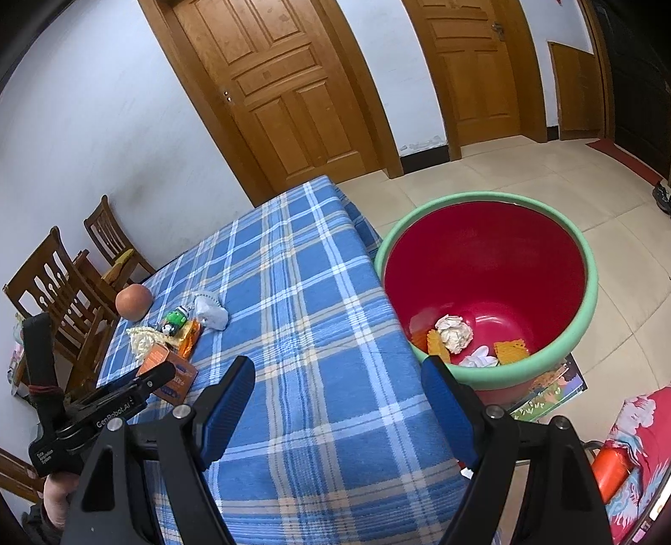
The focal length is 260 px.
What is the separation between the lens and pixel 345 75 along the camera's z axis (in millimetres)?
1296

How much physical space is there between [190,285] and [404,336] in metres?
0.34

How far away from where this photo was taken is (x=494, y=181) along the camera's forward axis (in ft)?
3.97

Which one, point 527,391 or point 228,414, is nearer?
point 228,414

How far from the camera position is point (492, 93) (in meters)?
1.34

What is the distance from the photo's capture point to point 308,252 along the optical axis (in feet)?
0.98

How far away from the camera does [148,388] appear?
0.527 ft

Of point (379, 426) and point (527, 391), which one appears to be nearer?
point (379, 426)

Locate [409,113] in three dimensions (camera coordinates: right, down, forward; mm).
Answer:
(436, -959, 1306)

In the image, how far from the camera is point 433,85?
46.43 inches

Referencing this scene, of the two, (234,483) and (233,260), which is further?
(233,260)

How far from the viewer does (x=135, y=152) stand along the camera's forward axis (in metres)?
1.19

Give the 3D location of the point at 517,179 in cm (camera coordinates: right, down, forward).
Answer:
(103.6, -55.6, 115.8)

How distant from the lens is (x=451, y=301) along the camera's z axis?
411mm

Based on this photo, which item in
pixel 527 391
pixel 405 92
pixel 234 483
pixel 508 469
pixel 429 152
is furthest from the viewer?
pixel 429 152

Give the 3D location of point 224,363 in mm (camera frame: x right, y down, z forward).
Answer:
(-110, 88, 230)

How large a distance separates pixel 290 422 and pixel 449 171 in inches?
64.40

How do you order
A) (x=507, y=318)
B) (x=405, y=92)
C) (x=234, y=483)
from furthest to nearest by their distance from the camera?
(x=405, y=92), (x=507, y=318), (x=234, y=483)

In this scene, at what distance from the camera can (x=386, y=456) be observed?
12.5cm

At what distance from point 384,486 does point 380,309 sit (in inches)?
5.27

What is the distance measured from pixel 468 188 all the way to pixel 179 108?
67.38 inches

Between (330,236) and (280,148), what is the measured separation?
156.4 cm

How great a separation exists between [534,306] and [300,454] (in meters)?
0.39
